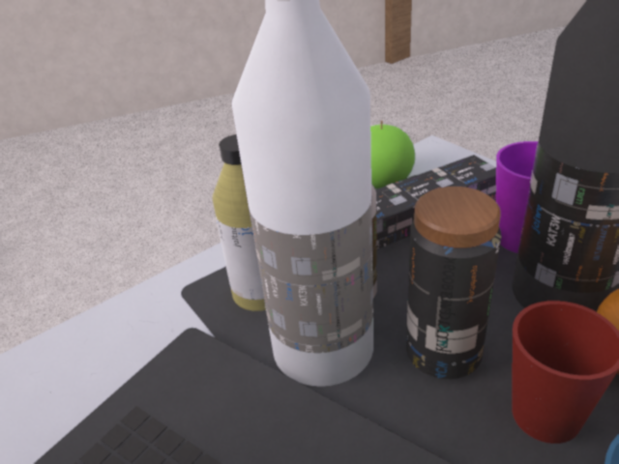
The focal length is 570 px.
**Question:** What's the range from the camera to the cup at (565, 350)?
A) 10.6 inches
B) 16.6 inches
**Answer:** B

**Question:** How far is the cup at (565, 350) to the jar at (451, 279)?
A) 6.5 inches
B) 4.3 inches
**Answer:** B

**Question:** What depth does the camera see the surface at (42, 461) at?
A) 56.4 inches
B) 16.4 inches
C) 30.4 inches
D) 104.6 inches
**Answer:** B

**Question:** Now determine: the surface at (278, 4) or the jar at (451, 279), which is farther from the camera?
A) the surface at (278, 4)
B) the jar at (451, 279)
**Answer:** B

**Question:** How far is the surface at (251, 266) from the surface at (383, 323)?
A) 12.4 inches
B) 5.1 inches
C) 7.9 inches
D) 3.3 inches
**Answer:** B

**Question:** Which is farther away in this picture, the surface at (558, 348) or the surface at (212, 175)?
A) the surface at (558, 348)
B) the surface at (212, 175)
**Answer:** B

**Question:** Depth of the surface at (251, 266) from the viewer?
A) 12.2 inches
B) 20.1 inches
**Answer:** B

